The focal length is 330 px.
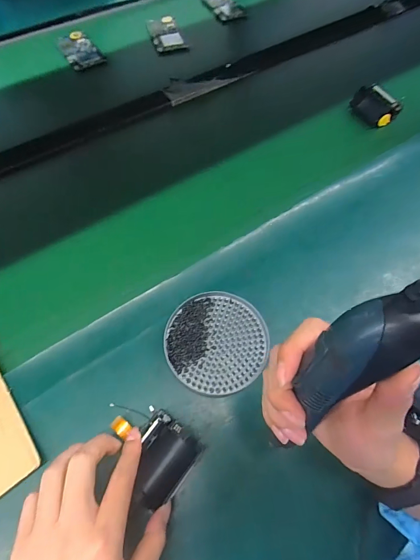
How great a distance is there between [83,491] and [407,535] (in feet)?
0.904

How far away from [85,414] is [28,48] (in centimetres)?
69.3

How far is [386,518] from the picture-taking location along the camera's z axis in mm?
299

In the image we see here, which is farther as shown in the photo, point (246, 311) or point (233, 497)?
point (246, 311)

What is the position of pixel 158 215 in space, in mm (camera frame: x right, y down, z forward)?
(-72, -91, 463)

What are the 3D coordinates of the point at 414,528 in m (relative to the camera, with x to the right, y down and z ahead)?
(0.176, 0.214, 0.283)

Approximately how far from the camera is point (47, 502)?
0.245 metres

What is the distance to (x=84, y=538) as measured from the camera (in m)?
0.226

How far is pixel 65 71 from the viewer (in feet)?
2.030

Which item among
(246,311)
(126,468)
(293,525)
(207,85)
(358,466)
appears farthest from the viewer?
(207,85)

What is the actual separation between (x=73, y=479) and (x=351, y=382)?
21.6cm

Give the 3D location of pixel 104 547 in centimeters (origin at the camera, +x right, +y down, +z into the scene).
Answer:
(-7.2, 18.2, 22.4)

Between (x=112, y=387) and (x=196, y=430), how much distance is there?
0.100 metres

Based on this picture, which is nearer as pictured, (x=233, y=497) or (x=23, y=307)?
(x=233, y=497)

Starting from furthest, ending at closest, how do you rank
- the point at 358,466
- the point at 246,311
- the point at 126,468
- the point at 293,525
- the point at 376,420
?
1. the point at 246,311
2. the point at 293,525
3. the point at 126,468
4. the point at 358,466
5. the point at 376,420

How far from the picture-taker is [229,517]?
0.312 metres

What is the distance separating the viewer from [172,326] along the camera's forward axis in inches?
14.78

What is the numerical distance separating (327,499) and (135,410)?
20.2 centimetres

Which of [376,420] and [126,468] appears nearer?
[376,420]

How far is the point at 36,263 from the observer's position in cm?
42.7

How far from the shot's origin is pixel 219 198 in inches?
18.58

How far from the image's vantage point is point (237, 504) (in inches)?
12.34

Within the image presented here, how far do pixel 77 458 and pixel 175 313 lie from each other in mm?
171
